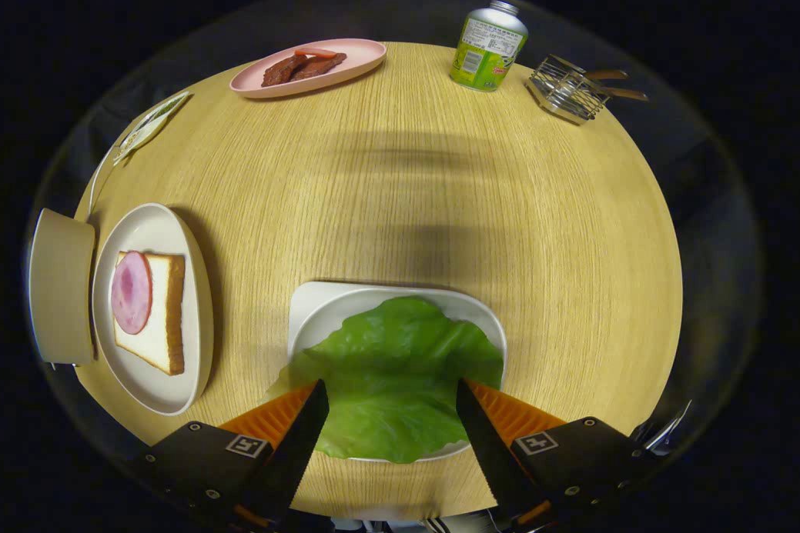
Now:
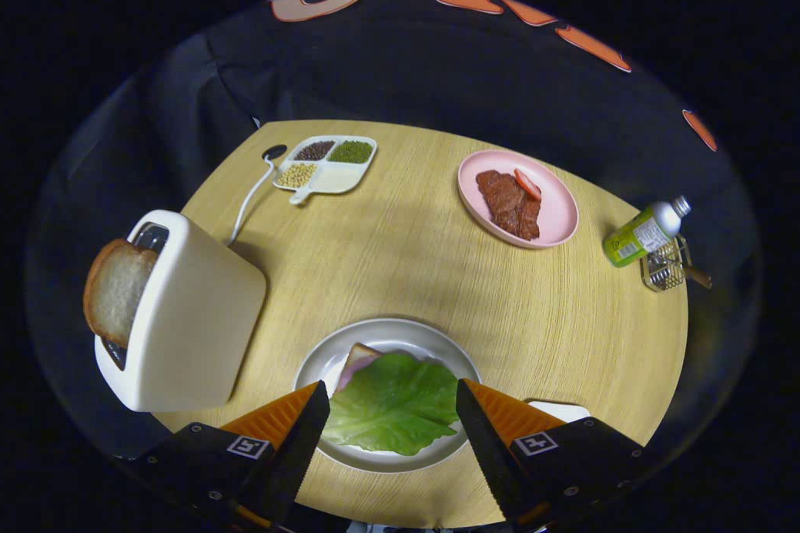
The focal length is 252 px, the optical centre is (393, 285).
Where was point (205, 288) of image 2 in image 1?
out of view
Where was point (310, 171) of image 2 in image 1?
[136, 136]
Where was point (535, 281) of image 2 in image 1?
[312, 120]
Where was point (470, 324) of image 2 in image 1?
[215, 195]
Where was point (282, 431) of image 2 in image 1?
on the gripper
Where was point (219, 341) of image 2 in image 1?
[70, 291]
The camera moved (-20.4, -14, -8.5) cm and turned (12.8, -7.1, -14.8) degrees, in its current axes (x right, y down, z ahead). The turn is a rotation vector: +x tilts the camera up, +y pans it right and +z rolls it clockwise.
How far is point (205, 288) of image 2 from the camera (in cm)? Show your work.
In image 1: out of view, so can't triangulate
Estimated depth ~ 18.1 cm
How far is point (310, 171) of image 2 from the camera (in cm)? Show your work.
In image 1: (136, 136)
Lens distortion: too large to triangulate
Estimated depth ~ 36.4 cm
